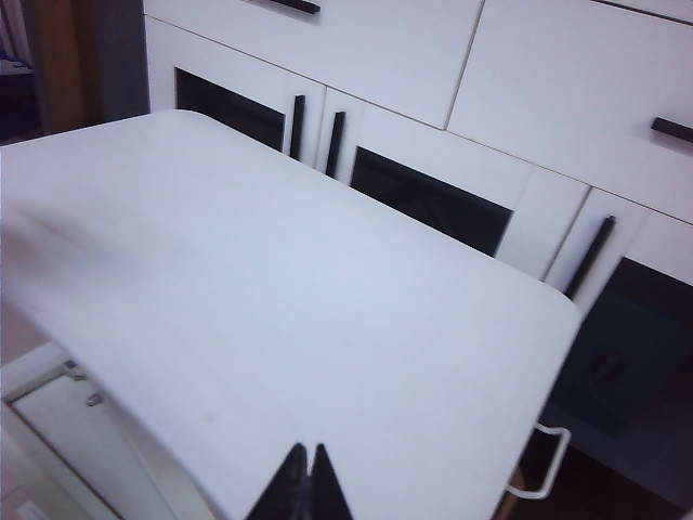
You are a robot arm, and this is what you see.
The camera depth at the spot at pixel column 209, row 67 is eight hundred fifty-six millimetres.
The picture puts the spot at pixel column 276, row 486 at a depth of eighty-one millimetres.
The range from the camera to the spot at pixel column 416, row 228 is six hundred eighty millimetres.
In camera coordinates, the spot at pixel column 172, row 234 has a depth of five hundred sixty-five millimetres.
Along the camera's viewing axis, the spot at pixel column 292, row 112 is seven hundred eighty-nine millimetres out.
Weighing the spot at pixel column 614, row 368 against the spot at pixel column 116, row 69 for camera distance, the nearer is the spot at pixel column 614, row 368.
distance from the spot at pixel column 276, row 486 to the spot at pixel column 416, row 228 is roughly six hundred twelve millimetres
The distance separating the spot at pixel column 209, row 67 and the spot at pixel column 614, row 368 is roughly eight hundred nineteen millimetres.
